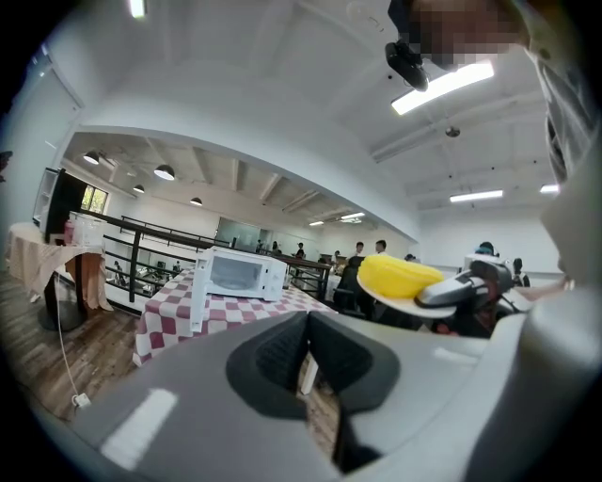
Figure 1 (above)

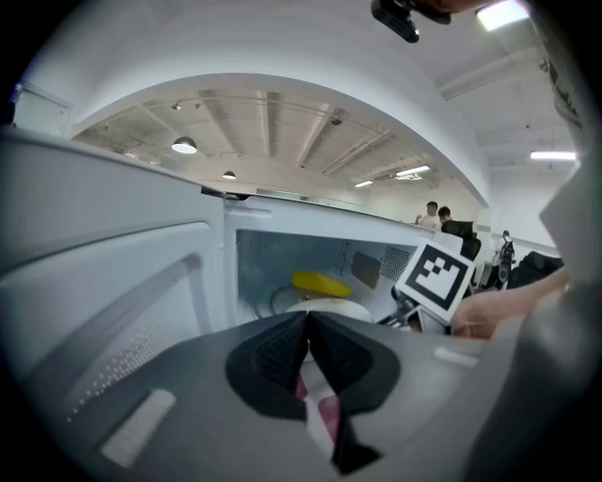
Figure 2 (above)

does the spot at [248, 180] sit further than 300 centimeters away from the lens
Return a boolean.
True
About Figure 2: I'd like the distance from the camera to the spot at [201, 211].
Roughly 7 centimeters
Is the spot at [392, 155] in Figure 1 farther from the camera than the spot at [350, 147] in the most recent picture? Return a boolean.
False
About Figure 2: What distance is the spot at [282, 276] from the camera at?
Roughly 41 centimeters
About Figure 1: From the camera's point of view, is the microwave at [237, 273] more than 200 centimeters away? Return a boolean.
False
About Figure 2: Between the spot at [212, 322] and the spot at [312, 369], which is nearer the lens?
The spot at [212, 322]
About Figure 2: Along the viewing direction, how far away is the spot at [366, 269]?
Roughly 34 centimeters
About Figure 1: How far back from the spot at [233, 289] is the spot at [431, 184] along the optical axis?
Roughly 206 centimeters
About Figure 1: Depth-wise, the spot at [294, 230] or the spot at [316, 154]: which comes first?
The spot at [316, 154]
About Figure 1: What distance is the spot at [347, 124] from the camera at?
Roughly 212 centimeters
